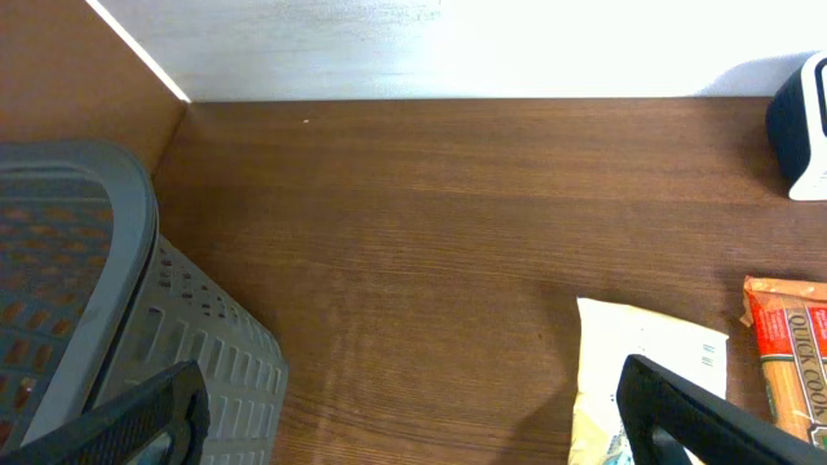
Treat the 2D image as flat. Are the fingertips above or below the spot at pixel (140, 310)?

below

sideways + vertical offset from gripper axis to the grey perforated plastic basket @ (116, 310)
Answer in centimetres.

11.9 centimetres left, then 2.9 centimetres down

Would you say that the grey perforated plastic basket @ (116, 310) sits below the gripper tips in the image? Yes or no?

no

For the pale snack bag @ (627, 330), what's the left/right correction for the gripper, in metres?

0.181 metres right

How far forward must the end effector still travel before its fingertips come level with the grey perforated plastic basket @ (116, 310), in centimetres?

around 6.5 centimetres

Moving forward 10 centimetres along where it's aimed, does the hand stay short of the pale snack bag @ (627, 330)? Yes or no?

yes

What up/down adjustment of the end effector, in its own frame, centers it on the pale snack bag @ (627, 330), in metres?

0.157 metres down

